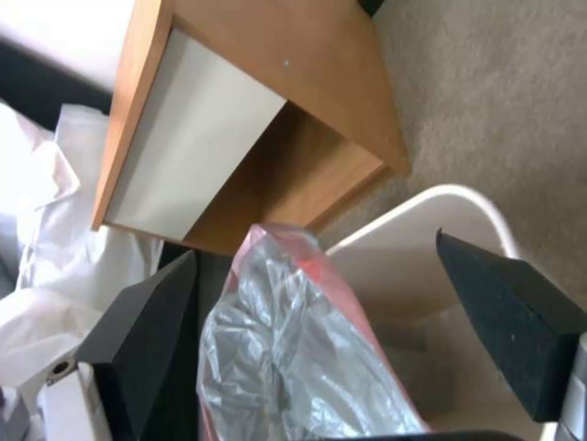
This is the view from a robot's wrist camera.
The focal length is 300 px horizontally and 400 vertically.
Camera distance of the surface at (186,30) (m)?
Depth: 0.298 m.
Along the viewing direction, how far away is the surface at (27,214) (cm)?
Looks like 59.6 cm.
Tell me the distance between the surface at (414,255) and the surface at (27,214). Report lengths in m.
About 0.727 m.
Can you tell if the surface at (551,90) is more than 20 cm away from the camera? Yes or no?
Yes.
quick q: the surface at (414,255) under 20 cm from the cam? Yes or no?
No.
